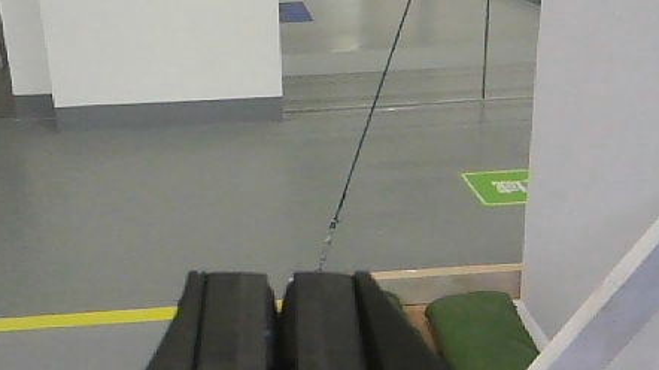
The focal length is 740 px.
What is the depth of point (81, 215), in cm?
238.1
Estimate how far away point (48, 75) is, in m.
3.333
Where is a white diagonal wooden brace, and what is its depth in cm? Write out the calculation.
Pixel: (607, 320)
Edge pixels: (594, 291), (639, 330)
Span in the image = √((639 − 594)² + (330 − 291)²) = 60 px
Real span ≈ 8.4 cm
Depth = focal length × real span ÷ span in the image = 740 × 8.4 ÷ 60 = 103.6 cm
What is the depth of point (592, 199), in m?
1.341
